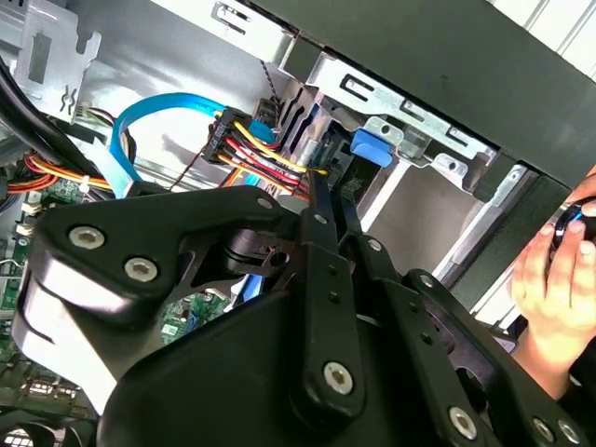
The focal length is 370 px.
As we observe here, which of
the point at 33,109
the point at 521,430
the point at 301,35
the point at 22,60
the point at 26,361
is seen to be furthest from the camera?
the point at 26,361

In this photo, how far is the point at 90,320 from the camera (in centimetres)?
6.8

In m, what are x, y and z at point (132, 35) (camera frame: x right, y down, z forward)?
(-0.116, -0.131, 0.257)

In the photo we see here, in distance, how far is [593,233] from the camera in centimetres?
34.0

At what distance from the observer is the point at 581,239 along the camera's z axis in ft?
1.121

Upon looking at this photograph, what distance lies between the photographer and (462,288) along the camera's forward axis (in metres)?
0.171

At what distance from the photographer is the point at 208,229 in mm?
91

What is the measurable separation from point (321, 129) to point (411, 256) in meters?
0.111

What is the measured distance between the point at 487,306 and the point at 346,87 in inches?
15.56

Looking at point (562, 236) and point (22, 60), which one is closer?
point (22, 60)

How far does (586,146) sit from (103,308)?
175 millimetres

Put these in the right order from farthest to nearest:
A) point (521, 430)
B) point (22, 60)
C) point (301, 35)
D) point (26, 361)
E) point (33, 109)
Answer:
point (26, 361) > point (22, 60) > point (33, 109) > point (301, 35) > point (521, 430)

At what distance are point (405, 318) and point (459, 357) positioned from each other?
27 mm

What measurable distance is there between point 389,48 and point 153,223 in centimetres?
9.3

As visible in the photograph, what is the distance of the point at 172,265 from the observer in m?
0.074

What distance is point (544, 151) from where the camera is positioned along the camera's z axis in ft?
0.472

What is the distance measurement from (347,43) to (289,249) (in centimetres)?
6.9

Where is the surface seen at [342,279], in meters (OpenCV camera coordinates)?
(0.011, 0.014, 0.090)

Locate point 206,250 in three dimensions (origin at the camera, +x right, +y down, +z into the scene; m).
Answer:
(-0.024, 0.008, 0.097)

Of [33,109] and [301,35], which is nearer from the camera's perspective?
[301,35]

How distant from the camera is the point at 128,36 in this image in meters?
0.257

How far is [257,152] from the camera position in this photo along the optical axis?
5.89 inches
